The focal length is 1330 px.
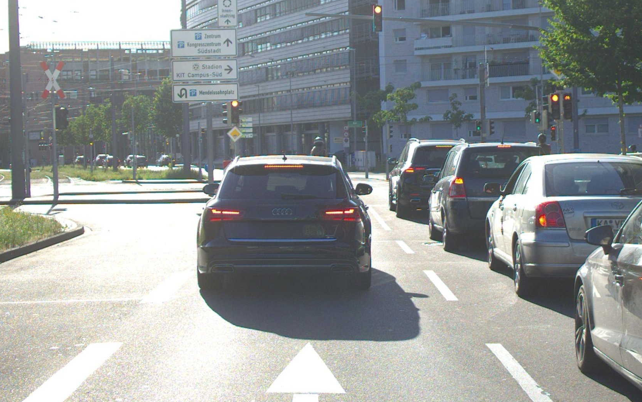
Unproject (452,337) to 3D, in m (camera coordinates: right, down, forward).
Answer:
(1.05, 1.08, 10.61)

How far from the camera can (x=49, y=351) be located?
9.96m

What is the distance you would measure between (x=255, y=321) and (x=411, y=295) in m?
2.51

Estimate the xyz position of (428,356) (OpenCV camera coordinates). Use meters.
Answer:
(0.78, 1.11, 9.61)

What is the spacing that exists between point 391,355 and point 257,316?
2.57 meters

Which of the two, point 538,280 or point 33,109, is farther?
point 33,109

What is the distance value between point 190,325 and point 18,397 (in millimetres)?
3216

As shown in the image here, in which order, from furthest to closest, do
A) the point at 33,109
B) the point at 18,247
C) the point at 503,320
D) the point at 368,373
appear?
1. the point at 33,109
2. the point at 18,247
3. the point at 503,320
4. the point at 368,373

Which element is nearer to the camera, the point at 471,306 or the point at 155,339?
the point at 155,339

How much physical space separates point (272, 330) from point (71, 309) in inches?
100

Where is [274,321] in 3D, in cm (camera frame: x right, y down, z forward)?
(-41, 104, 1161)

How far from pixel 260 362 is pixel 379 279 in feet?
14.8

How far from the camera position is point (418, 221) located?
26.6 meters

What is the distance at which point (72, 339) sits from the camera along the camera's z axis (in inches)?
417

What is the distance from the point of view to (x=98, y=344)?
1023cm

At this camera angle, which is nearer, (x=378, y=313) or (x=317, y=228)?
(x=378, y=313)

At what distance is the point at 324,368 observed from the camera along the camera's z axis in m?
9.12

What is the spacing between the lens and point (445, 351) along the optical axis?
9.85m

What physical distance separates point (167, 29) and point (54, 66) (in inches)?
212

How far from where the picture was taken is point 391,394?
8.25 metres

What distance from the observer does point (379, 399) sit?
8.08 m

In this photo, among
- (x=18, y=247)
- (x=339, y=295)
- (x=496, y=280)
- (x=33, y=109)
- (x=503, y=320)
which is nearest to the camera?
(x=503, y=320)

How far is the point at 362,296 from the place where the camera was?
1335cm
